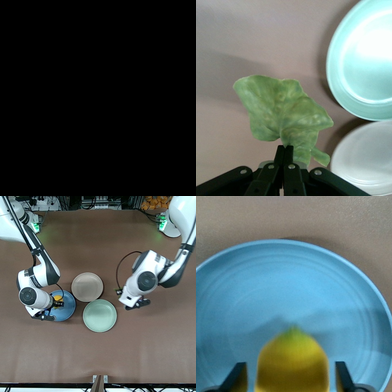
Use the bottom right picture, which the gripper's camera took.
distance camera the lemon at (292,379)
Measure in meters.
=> 0.140 meters
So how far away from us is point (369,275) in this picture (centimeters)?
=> 18.1 centimeters
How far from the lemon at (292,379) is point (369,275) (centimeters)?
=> 10.6 centimeters
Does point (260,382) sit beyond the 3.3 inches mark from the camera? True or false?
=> True
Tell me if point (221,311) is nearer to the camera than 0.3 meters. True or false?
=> True
